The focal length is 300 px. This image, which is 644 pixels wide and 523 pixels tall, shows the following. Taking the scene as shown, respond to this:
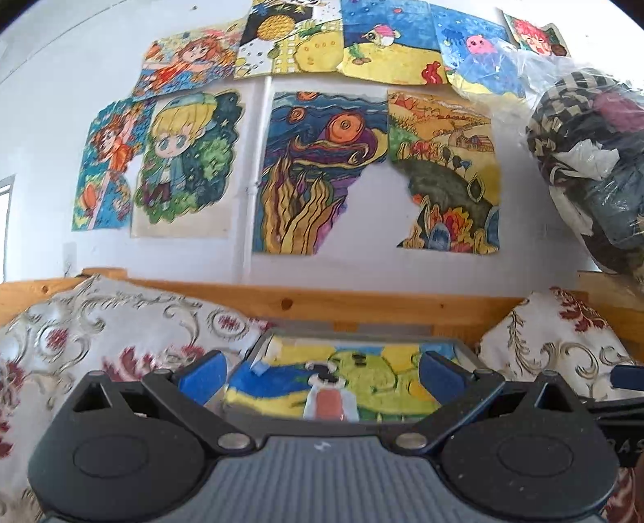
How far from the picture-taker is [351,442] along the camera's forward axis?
2.23 inches

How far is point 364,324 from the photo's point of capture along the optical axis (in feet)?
1.751

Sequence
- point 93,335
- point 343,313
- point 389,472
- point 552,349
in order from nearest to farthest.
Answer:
point 389,472, point 93,335, point 552,349, point 343,313

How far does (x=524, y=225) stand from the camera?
590 mm

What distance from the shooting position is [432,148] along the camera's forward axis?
1.964 feet

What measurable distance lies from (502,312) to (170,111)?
88.4 centimetres

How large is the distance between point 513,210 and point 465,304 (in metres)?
0.273

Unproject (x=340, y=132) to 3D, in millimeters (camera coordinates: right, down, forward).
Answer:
(39, -279, 608)

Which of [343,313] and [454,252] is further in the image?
[454,252]

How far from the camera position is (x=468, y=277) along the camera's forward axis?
0.595 m

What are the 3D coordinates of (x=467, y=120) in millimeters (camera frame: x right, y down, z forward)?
(341, -339, 600)

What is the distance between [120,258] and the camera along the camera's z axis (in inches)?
24.24

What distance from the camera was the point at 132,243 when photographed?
2.018ft

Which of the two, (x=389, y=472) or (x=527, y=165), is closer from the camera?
(x=389, y=472)

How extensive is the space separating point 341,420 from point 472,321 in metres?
0.365

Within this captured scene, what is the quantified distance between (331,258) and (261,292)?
0.158m

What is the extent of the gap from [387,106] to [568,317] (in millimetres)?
556

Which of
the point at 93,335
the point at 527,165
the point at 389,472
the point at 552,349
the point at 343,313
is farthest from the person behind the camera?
the point at 527,165

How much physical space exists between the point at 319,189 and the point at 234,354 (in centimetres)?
36.6

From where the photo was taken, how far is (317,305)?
0.535 metres

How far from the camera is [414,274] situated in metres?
0.600

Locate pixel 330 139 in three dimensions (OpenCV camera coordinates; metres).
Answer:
(0.019, -0.261, 0.608)
